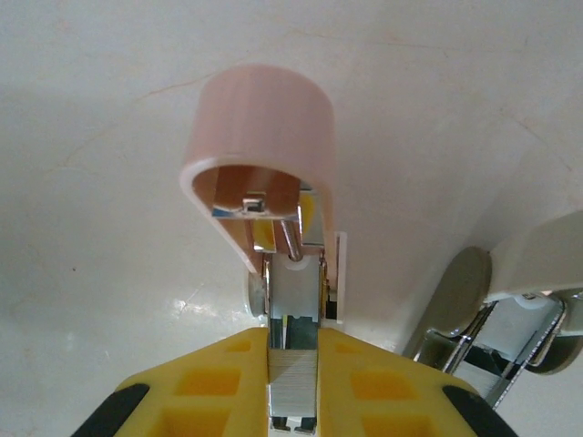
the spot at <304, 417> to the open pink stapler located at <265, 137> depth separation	1.9 in
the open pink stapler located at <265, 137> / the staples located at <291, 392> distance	2.8 in
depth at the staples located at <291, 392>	3.5 in
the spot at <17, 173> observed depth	5.0 in
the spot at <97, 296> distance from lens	5.2 in
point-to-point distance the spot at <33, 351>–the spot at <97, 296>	1.6 in
